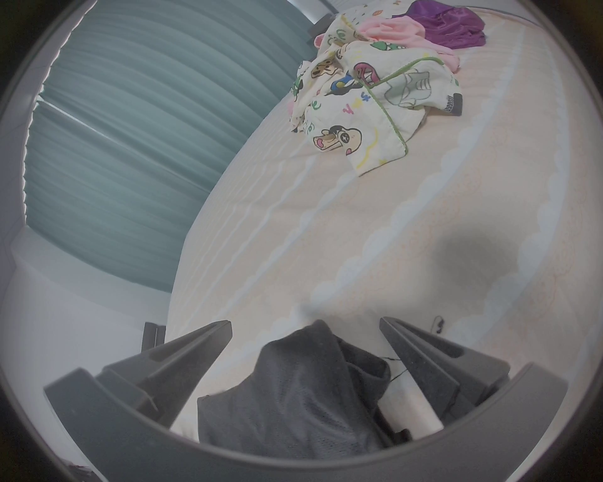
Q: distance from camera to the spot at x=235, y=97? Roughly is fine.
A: 93 centimeters
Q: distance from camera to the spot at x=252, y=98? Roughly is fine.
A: 98 centimeters
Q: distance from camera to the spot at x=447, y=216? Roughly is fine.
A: 8 centimeters
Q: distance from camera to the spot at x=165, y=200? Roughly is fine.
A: 120 centimeters
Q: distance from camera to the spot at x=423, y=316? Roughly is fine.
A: 7 centimeters
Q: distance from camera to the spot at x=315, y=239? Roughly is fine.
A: 15 centimeters
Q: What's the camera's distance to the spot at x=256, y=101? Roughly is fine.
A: 101 centimeters
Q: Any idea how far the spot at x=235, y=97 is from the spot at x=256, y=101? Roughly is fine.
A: 17 centimeters
